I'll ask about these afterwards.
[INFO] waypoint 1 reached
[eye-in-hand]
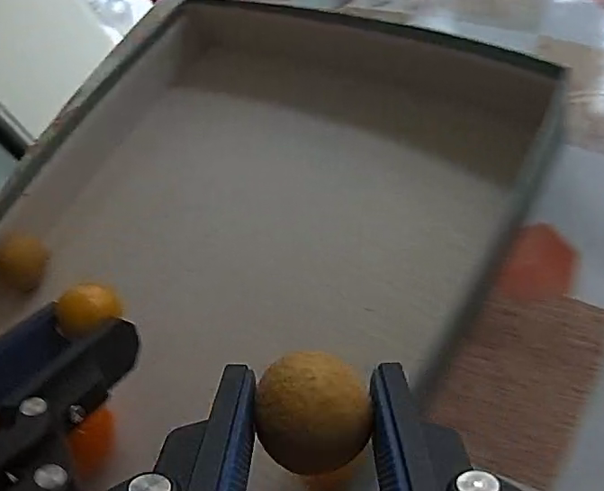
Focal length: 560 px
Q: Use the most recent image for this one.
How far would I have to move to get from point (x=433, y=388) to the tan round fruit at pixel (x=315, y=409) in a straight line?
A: Approx. 7.2cm.
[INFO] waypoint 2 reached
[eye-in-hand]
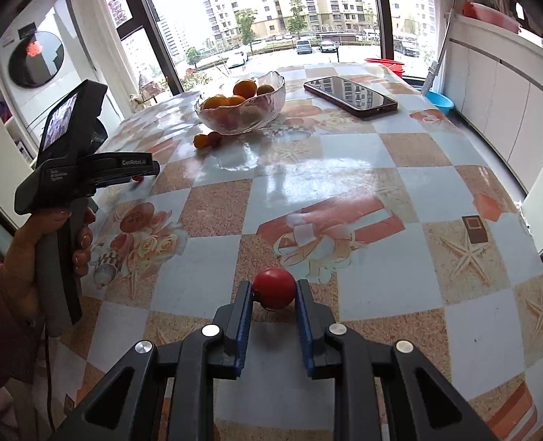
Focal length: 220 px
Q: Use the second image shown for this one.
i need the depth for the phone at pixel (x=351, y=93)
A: Approx. 27.9cm.
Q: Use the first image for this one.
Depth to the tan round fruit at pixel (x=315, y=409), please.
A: Approx. 10.9cm.
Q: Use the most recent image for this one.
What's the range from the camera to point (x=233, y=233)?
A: Approx. 16.8cm.
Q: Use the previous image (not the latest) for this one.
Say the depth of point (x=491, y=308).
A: Approx. 17.8cm.
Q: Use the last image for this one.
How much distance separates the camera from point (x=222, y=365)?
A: Approx. 6.1cm.
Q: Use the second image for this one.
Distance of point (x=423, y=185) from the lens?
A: Approx. 15.7cm.
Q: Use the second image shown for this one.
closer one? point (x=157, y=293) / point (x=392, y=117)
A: Point (x=157, y=293).
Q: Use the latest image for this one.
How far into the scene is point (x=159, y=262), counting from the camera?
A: Approx. 16.6cm.
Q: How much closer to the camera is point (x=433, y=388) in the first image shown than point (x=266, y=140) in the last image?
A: 7.8cm.
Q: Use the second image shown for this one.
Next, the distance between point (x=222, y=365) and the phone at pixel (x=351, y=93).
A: Approx. 34.9cm.
